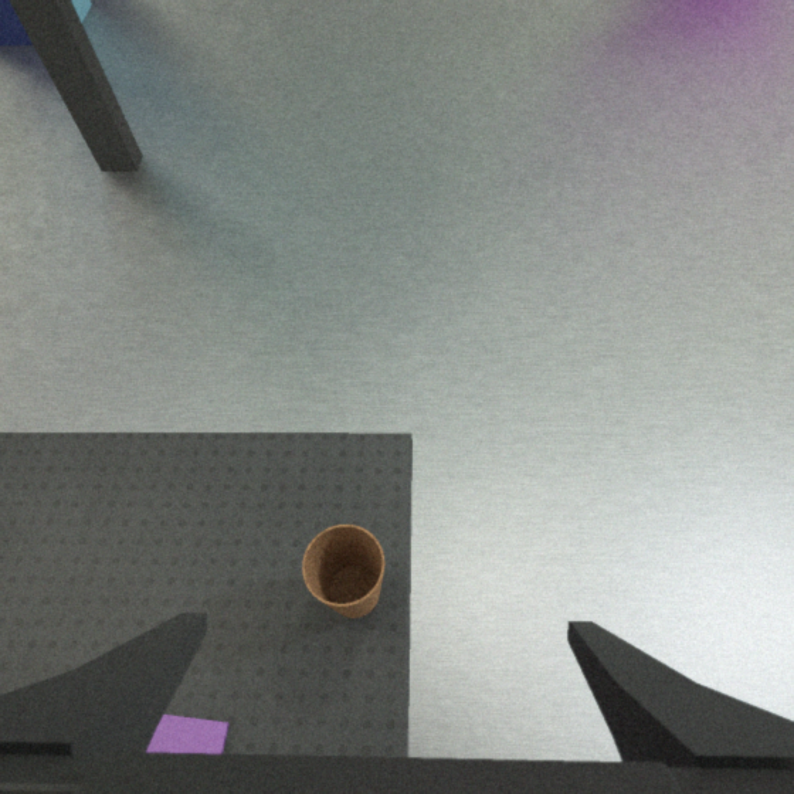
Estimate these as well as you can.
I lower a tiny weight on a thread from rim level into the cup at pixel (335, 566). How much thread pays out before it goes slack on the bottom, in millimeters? 59 mm.
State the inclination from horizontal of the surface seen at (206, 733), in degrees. 0°.
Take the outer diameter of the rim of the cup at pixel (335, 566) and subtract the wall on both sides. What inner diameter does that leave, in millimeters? 45 mm.
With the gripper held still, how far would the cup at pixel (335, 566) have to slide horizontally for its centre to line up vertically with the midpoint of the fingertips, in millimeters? 86 mm.
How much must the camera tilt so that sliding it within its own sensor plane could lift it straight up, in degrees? 59°.
